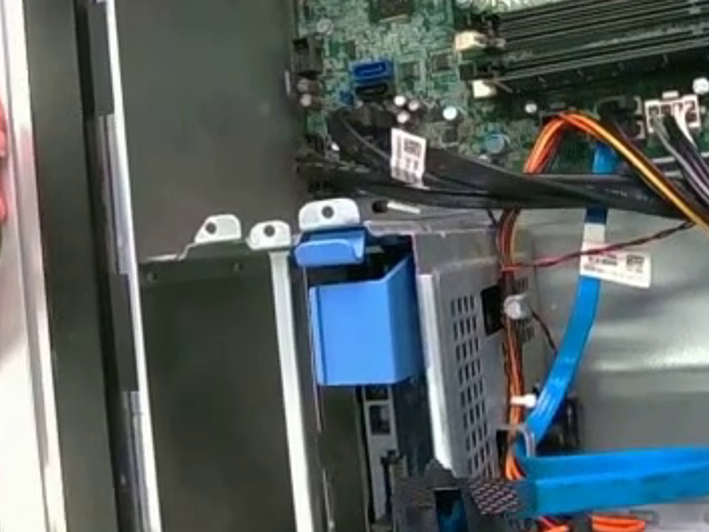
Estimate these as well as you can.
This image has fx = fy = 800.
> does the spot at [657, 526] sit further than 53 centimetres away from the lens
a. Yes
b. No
b
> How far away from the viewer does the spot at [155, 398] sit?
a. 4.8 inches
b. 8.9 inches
b
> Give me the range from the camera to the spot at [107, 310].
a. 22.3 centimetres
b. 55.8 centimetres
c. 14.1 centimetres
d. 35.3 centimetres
a
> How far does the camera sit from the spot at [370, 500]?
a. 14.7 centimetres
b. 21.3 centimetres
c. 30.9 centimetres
b
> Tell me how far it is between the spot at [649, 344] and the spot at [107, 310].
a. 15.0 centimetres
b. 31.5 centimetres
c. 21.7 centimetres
c
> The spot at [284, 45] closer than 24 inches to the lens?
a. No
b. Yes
b
